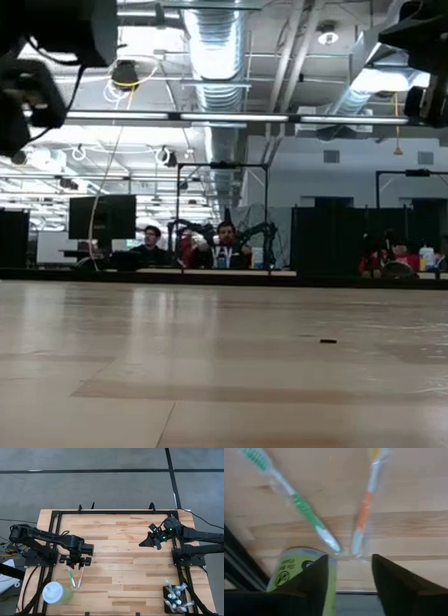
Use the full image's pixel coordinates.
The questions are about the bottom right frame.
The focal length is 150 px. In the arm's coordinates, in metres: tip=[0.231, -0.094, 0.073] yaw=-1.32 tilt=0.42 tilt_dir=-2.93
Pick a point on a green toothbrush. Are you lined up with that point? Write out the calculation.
Green toothbrush: at (292, 496)
Where the gripper would land: (348, 496)
Gap right in the picture ≈ -0.065 m
Gap up in the picture ≈ -0.002 m
Picture right, in the arm's axes = (cos(yaw), sin(yaw)) = (cos(-1.32), sin(-1.32)) = (0.248, -0.969)
Picture up, in the arm's axes = (-sin(yaw), cos(yaw)) = (0.969, 0.248)
Move = gap right × picture right + gap up × picture up = -0.065 × (0.248, -0.969) + (-0.002) × (0.969, 0.248) = (-0.018, 0.062) m
New position = tip + move = (0.231, -0.094) + (-0.018, 0.062) = (0.213, -0.032) m
Length of the move = √((-0.018)² + 0.062²) = 0.065 m
Lined up (within 0.02 m)? 0.065 ≥ 0.02, so no
